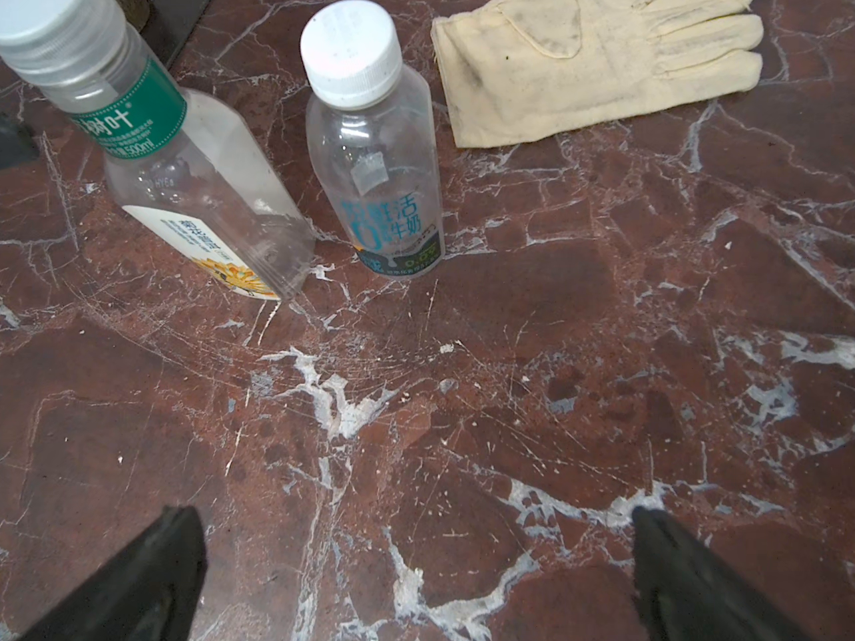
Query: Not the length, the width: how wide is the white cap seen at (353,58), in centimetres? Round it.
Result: 4 centimetres.
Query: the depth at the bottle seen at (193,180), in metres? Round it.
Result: 0.21 metres.
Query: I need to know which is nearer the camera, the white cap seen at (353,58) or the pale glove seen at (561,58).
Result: The white cap.
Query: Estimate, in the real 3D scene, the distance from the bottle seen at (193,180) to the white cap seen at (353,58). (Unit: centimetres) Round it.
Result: 9 centimetres.
